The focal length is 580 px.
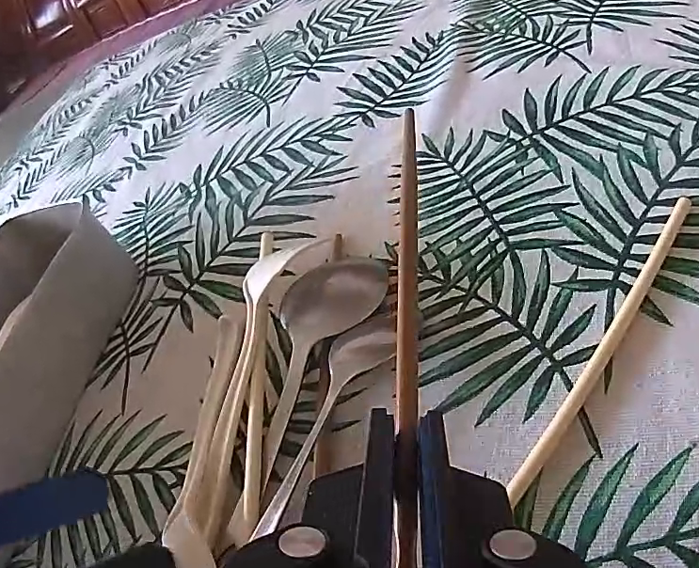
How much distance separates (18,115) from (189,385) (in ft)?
2.749

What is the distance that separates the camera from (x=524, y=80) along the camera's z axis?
11.58 inches

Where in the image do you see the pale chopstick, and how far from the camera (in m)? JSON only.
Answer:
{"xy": [605, 354], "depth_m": 0.172}

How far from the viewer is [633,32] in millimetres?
287

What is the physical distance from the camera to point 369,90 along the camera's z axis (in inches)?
13.88

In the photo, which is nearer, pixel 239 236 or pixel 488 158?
pixel 488 158

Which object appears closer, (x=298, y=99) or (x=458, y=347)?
(x=458, y=347)

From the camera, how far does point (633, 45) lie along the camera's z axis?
0.279 m

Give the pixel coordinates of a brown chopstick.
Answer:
(406, 255)

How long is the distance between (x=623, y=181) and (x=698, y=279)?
0.197 ft

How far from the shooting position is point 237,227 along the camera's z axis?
310 millimetres

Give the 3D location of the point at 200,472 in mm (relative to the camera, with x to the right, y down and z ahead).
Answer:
(-54, 67, 197)

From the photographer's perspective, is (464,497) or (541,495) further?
(541,495)

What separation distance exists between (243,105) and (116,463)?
28.1 centimetres

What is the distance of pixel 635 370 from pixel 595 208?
0.077 metres

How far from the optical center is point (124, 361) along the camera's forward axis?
0.278 meters

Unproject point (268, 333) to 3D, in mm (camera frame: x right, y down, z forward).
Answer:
(-33, 20, 231)

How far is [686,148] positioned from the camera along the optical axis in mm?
215

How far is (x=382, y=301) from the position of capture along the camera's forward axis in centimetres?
22.7
